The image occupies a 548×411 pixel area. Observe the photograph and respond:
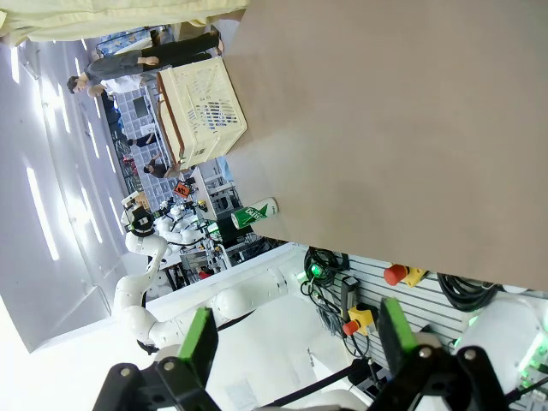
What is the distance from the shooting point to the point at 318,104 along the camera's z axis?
0.508 m

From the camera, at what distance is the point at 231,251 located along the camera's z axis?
10.500 feet

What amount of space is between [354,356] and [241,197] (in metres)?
0.743

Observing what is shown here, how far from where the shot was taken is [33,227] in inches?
80.01

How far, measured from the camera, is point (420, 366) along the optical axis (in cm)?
8.5

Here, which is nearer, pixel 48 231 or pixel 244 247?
pixel 48 231

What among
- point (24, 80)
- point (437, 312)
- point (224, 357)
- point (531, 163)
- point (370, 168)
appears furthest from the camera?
point (24, 80)

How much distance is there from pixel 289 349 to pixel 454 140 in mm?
1826

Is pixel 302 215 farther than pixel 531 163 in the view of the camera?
Yes

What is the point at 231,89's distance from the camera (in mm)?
830

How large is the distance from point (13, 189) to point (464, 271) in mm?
2803

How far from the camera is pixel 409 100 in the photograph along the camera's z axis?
333 millimetres

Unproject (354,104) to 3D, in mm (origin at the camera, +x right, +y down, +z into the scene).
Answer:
(112, -157, 426)

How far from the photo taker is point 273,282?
1050mm

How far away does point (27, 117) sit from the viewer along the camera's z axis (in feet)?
7.401

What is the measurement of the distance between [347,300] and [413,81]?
69.0 centimetres

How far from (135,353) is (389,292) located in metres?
1.507

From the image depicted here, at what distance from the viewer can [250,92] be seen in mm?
744

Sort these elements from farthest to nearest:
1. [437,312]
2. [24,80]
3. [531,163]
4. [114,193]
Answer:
[114,193], [24,80], [437,312], [531,163]

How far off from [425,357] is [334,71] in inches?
17.07

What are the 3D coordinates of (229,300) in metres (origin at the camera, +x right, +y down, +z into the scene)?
(-0.157, 0.283, 0.969)

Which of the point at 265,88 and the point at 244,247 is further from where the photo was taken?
the point at 244,247

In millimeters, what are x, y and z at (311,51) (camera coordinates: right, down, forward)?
(54, -263, 460)
